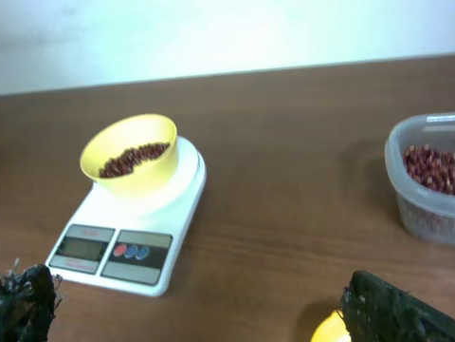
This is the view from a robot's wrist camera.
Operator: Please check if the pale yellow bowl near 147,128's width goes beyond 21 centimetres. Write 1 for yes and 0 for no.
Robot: 0
